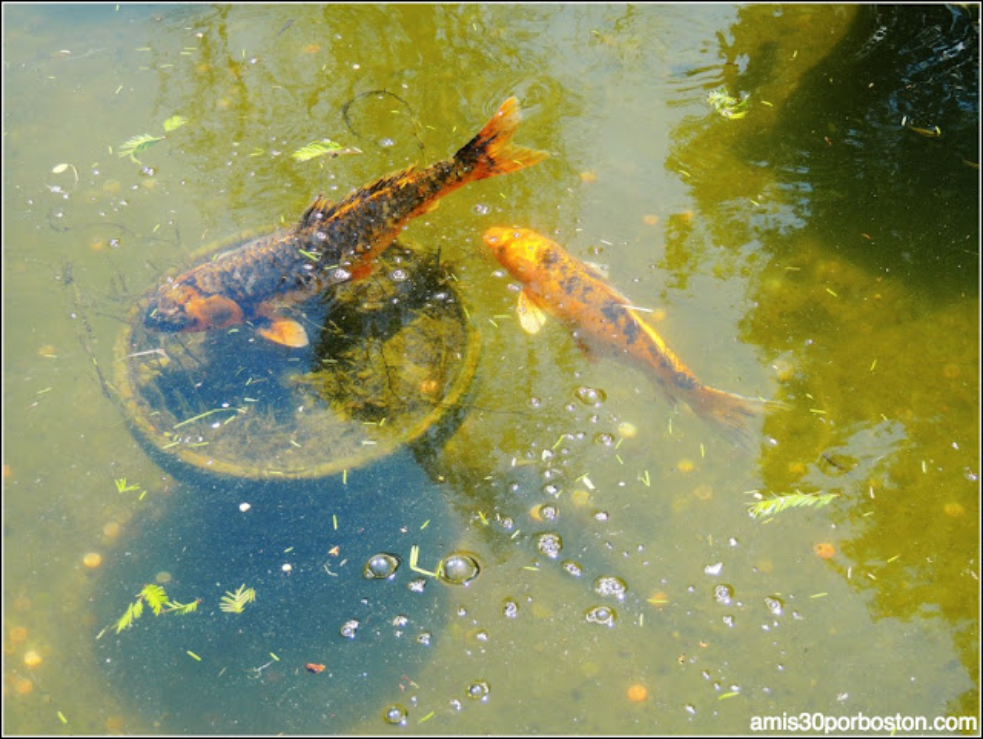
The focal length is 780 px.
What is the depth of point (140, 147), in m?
5.457
